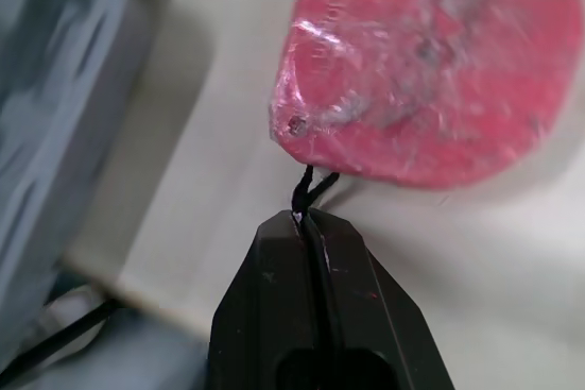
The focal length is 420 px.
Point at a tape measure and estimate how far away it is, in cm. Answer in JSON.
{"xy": [432, 63], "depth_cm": 8.1}
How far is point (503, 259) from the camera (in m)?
0.091
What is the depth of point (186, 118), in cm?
10.8
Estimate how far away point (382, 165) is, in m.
0.082
